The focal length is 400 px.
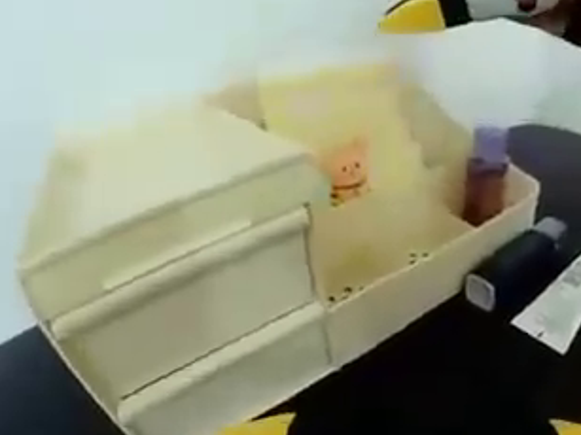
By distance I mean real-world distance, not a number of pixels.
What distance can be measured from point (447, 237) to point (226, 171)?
0.725ft

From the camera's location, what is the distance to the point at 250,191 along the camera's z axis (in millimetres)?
166

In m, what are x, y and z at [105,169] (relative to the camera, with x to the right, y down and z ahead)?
(-0.116, -0.030, 0.228)

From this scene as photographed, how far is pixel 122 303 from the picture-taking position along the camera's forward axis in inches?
6.06

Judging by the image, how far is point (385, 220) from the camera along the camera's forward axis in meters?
0.309

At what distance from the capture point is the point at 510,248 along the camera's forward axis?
0.272 metres

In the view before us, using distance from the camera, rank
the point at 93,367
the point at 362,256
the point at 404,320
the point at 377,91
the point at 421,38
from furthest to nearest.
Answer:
1. the point at 421,38
2. the point at 377,91
3. the point at 362,256
4. the point at 404,320
5. the point at 93,367

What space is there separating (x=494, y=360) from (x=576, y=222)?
21.4cm

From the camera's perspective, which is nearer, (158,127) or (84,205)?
(84,205)

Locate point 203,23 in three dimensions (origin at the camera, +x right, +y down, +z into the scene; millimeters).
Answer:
(-89, -171, 328)

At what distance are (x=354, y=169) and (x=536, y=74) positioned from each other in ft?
1.642

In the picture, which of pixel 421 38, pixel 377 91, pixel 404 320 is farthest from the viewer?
pixel 421 38

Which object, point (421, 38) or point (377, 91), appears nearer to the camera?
point (377, 91)

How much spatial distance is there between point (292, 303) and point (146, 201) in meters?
0.092

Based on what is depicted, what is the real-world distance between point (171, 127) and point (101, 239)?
0.145m

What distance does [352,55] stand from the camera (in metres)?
0.412

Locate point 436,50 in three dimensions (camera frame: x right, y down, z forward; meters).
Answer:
(0.174, -0.219, 0.461)

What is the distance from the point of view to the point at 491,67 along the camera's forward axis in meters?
0.520

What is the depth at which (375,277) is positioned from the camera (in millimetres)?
313

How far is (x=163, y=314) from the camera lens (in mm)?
168

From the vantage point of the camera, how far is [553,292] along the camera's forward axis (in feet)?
0.792

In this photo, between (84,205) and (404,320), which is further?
(404,320)

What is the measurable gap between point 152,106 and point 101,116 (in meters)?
0.048
